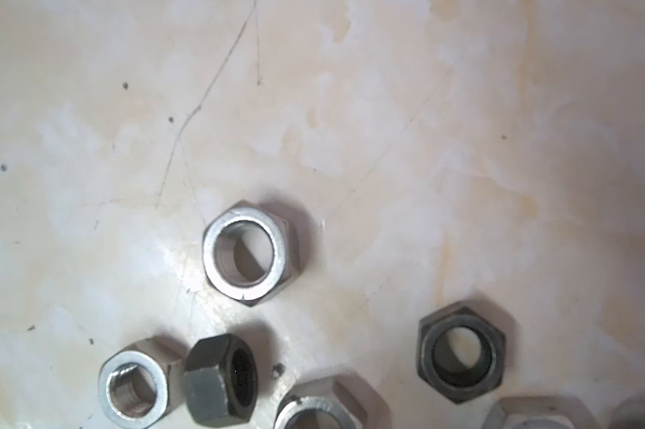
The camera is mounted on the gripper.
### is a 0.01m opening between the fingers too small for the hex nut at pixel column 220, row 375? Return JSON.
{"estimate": true}

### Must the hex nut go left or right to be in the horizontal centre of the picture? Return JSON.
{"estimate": "right"}

